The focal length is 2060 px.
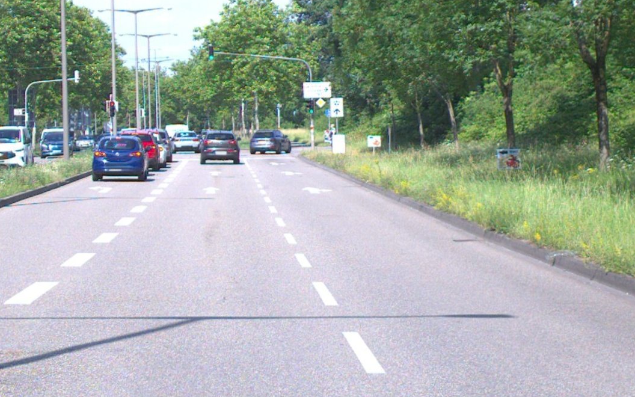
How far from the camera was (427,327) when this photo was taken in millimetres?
17163

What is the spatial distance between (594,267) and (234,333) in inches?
339

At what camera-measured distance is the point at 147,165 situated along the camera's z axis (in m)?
66.2

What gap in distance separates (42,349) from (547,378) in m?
3.80

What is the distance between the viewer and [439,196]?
4567 cm

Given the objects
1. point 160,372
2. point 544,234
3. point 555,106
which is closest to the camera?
point 160,372

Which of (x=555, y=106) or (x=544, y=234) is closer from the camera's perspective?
(x=544, y=234)

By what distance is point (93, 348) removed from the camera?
49.5 ft

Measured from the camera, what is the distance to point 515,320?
1798 cm

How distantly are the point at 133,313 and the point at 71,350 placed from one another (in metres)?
3.20

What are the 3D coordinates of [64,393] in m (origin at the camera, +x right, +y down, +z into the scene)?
(-1.52, 1.17, 12.38)

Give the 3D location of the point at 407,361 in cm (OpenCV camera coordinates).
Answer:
(62, 113, 1436)

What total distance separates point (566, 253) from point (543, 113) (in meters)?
49.9

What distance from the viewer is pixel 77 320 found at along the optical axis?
17.4 m

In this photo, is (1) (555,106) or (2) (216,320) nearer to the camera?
(2) (216,320)

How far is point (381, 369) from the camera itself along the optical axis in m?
13.8

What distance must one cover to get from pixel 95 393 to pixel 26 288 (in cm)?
875

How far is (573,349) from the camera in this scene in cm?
1540

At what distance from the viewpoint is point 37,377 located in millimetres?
13166

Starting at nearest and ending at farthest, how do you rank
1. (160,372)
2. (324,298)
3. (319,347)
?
1. (160,372)
2. (319,347)
3. (324,298)

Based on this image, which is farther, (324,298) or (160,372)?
(324,298)

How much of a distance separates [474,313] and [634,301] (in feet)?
6.99

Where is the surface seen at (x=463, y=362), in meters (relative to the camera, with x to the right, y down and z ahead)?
(1.02, 1.13, 14.39)
